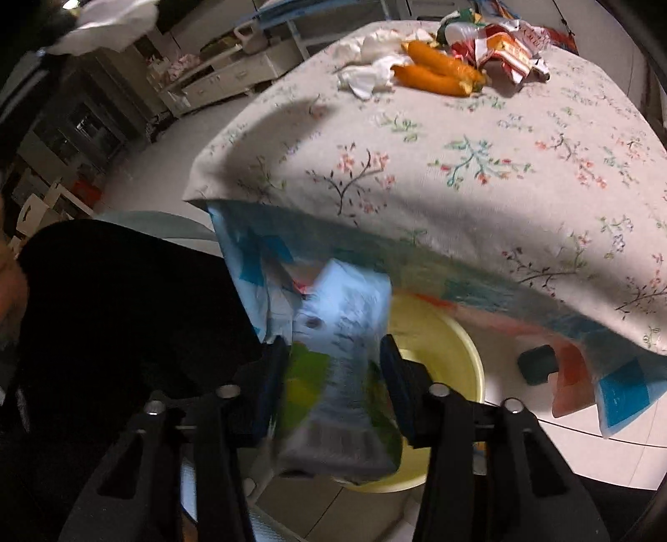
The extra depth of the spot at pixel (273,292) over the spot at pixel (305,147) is 211 mm.
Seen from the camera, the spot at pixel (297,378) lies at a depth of 97 mm.
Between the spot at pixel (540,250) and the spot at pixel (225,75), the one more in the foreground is the spot at pixel (540,250).
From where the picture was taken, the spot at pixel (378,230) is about 152 mm away.
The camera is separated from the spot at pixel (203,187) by 213 mm.
